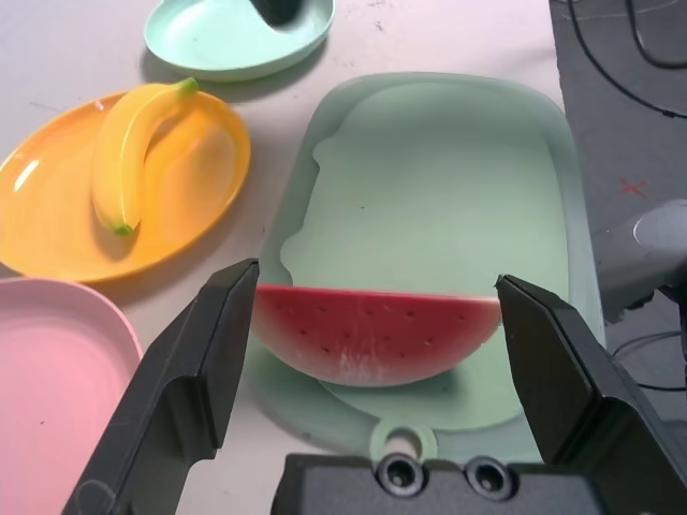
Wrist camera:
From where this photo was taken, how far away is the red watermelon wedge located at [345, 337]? 7.3 in
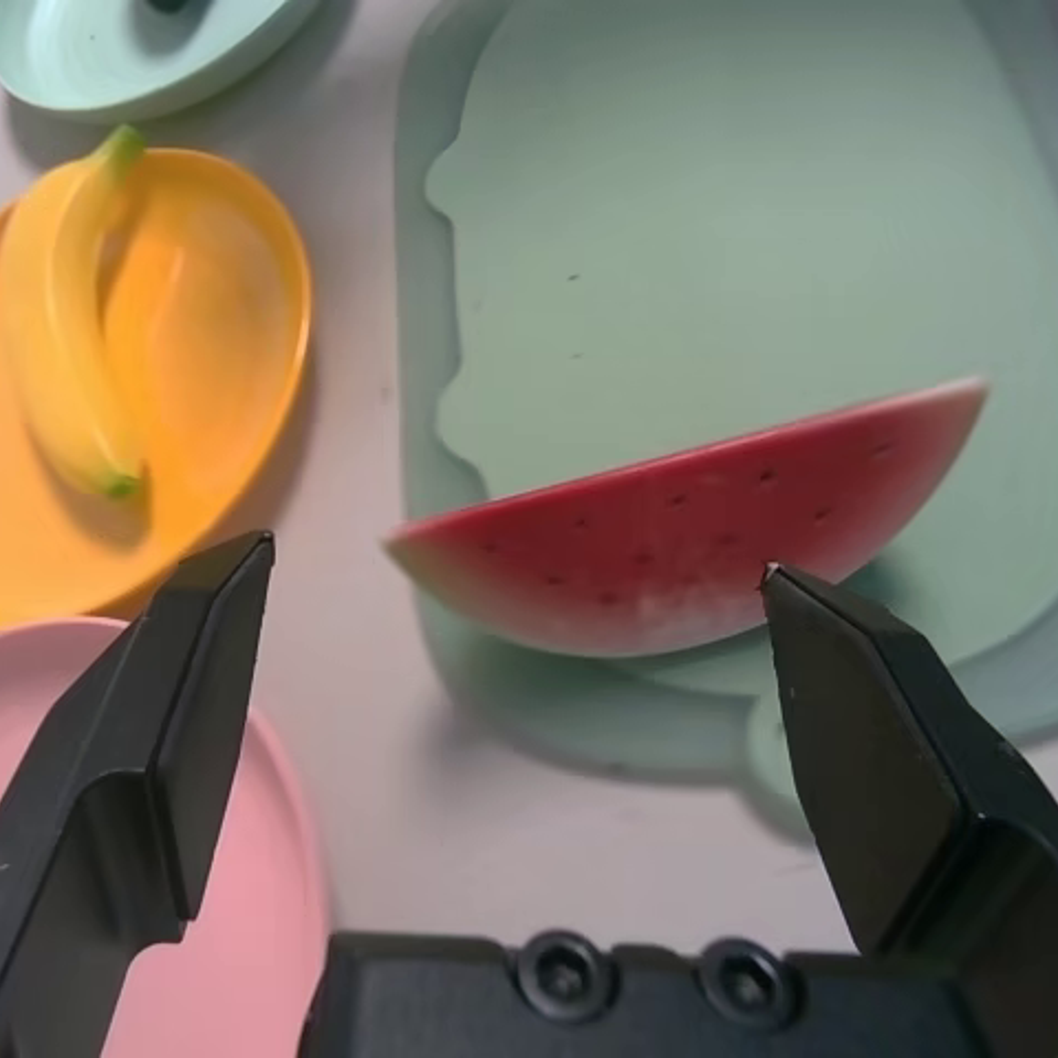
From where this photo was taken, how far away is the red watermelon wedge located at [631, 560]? 7.0 in
